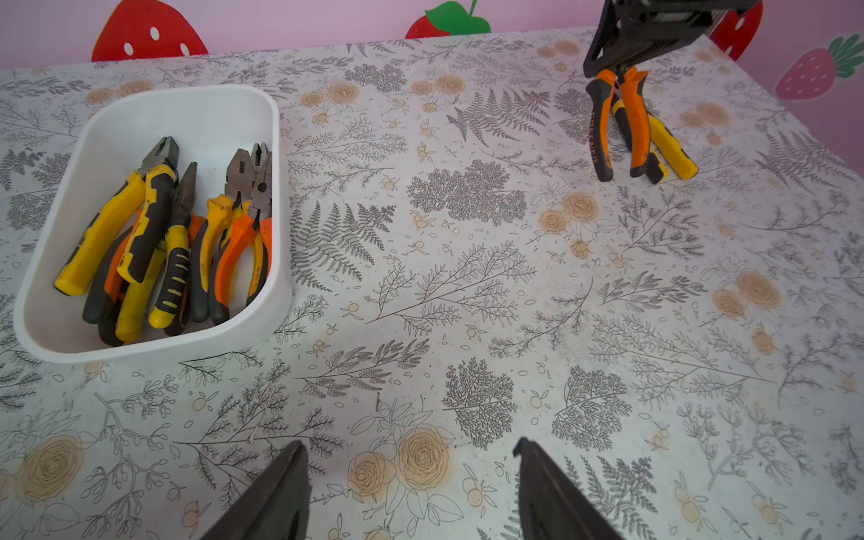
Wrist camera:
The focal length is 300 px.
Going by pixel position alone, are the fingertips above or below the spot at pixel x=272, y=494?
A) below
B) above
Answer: B)
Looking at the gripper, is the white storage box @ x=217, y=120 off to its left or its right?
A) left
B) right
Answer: A)
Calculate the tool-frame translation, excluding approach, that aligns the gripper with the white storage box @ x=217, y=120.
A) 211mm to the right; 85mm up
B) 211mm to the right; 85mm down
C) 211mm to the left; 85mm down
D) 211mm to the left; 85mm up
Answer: D)
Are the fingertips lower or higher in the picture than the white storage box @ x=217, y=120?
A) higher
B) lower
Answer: B)
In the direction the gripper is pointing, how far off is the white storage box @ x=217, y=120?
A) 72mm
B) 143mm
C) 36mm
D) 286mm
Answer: D)
